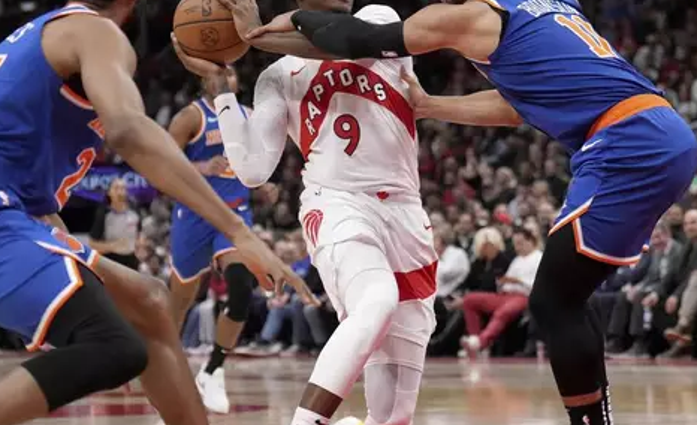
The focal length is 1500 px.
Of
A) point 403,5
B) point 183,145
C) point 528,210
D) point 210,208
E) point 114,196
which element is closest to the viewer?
point 210,208

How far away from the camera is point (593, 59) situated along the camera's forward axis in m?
5.00

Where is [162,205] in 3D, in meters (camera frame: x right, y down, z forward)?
(-2.75, -0.10, 22.02)

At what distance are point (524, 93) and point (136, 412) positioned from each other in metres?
4.71

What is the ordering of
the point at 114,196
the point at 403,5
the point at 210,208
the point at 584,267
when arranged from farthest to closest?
the point at 403,5
the point at 114,196
the point at 584,267
the point at 210,208

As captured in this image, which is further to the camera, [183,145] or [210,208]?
[183,145]

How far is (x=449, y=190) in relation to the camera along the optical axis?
20.4 meters

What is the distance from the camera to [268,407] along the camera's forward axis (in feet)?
30.6

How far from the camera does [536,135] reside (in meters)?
21.0

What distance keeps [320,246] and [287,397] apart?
5.14 metres

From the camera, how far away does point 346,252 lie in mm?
5173

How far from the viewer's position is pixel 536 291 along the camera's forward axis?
5001 mm

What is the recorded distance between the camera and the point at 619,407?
901 centimetres

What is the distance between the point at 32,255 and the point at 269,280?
65 cm

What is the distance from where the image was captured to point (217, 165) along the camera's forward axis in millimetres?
9763

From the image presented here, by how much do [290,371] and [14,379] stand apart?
995cm

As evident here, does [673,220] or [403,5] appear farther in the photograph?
[403,5]

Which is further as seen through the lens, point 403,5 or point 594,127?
point 403,5

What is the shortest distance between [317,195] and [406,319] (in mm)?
548

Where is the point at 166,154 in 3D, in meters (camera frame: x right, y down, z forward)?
(-0.47, -0.15, 3.87)

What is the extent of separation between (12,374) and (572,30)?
2240 mm

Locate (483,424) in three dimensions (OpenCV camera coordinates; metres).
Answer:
(0.72, 1.13, 8.04)

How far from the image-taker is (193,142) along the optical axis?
995cm
